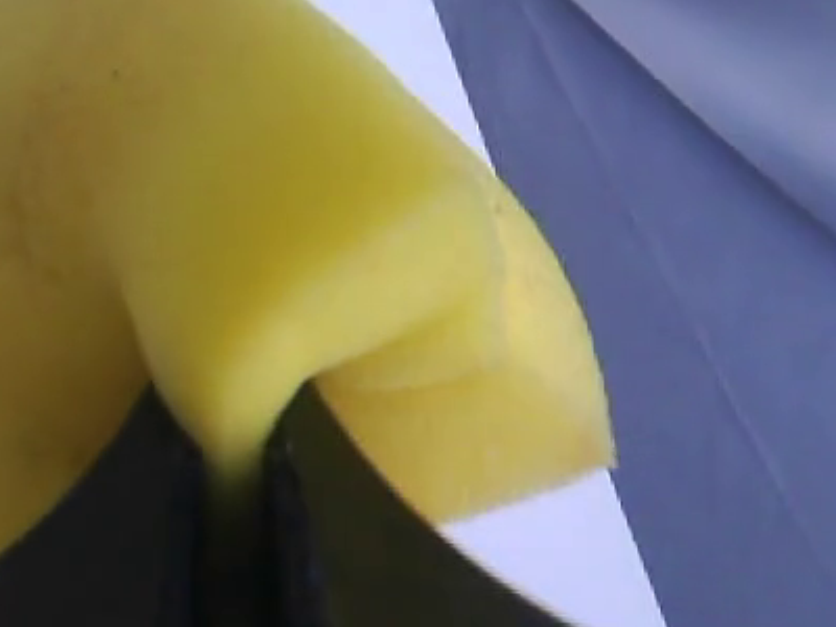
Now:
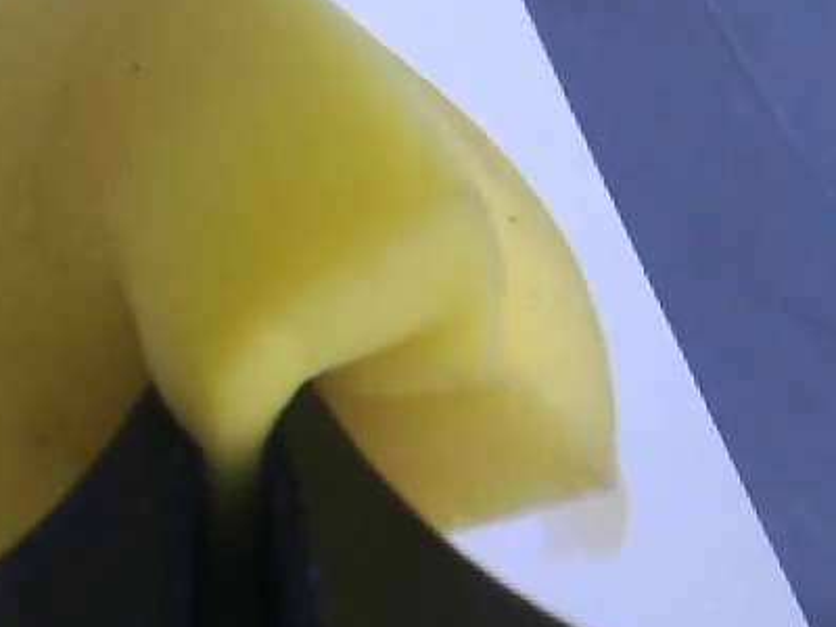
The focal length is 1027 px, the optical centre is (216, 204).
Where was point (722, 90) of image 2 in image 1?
[713, 435]
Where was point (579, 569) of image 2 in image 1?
out of view
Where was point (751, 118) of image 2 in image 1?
[742, 467]
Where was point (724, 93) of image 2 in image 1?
[715, 437]
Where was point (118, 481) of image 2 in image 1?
on the gripper
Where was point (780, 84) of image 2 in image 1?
[771, 437]
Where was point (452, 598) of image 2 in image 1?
on the gripper
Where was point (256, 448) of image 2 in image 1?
on the gripper
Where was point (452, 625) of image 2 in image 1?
on the gripper
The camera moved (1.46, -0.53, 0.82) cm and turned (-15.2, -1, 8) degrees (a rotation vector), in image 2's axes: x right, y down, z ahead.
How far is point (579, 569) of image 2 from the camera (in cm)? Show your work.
Match in image 1: out of view, so can't triangulate
Depth by eye ≈ 31.4 cm
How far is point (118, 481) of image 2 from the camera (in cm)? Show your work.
Match in image 1: it moves with the camera, so can't triangulate
Depth by eye ≈ 8.8 cm
